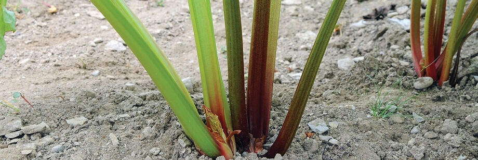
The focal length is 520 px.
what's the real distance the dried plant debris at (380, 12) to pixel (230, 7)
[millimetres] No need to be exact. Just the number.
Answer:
705
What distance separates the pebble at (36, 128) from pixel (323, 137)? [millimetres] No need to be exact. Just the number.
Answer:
455
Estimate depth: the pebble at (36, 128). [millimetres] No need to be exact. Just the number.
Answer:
821
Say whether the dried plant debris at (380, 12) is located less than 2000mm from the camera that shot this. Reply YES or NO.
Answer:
YES.
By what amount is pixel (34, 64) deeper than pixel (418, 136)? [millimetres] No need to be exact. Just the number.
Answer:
284
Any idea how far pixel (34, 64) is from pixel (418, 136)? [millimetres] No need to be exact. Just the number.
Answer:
785
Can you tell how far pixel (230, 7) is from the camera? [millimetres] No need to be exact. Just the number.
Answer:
704
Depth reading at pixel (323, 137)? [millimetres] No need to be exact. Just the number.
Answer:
813
